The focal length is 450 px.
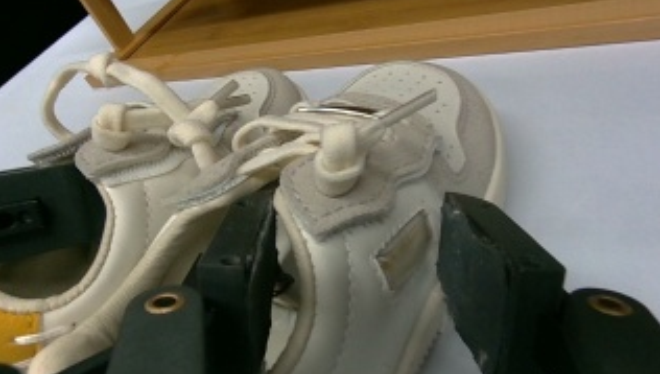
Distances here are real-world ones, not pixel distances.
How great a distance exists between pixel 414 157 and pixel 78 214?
0.08 metres

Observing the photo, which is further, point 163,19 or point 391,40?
point 163,19

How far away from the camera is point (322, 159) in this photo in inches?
3.54

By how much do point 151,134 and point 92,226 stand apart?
0.03m

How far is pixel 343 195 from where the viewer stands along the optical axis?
9.3cm

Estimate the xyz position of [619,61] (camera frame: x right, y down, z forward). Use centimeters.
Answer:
(11.5, -5.0, 18.5)

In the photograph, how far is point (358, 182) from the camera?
0.10m

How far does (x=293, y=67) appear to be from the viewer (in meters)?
0.26

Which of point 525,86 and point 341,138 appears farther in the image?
point 525,86

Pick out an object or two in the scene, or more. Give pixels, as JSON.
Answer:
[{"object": "loose laces", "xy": [193, 124]}]

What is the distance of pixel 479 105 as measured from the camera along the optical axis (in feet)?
0.50

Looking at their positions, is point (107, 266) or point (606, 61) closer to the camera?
point (107, 266)

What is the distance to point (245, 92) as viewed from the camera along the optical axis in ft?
0.58

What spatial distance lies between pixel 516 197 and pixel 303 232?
0.315 ft

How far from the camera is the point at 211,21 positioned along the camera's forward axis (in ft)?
1.13

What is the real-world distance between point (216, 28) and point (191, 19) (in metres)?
0.05

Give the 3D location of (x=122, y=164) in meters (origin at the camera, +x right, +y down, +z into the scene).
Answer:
(-0.055, -0.006, 0.117)

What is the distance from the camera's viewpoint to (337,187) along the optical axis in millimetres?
90
